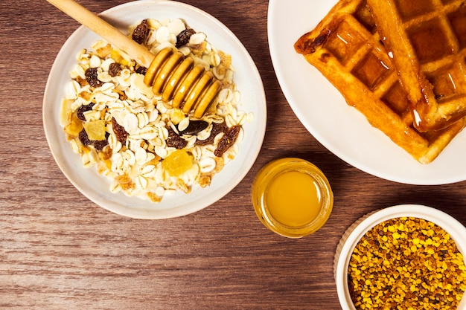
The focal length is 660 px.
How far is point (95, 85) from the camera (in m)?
0.384
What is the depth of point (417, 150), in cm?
35.9
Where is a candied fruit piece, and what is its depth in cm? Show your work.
Location: (177, 163)
Edges: (164, 168), (190, 157)
Size in pixels = √((190 - 164)² + (168 - 157)²) = 28 px
Physical size ≈ 1.7 cm
Depth = focal length · physical size / size in pixels = 660 · 1.7 / 28 = 40.1 cm
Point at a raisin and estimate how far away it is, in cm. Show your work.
Location: (213, 133)
Edges: (196, 144), (225, 123)
Size in pixels = √((225 - 196)² + (144 - 123)²) = 36 px
Physical size ≈ 2.1 cm
Depth = focal length · physical size / size in pixels = 660 · 2.1 / 36 = 38.5 cm
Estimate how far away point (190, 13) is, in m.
0.380
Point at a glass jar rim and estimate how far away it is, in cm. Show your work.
Location: (279, 170)
Edges: (259, 170), (324, 223)
Size in pixels = √((324 - 259)² + (223 - 170)²) = 84 px
Physical size ≈ 4.8 cm
Depth = focal length · physical size / size in pixels = 660 · 4.8 / 84 = 37.7 cm
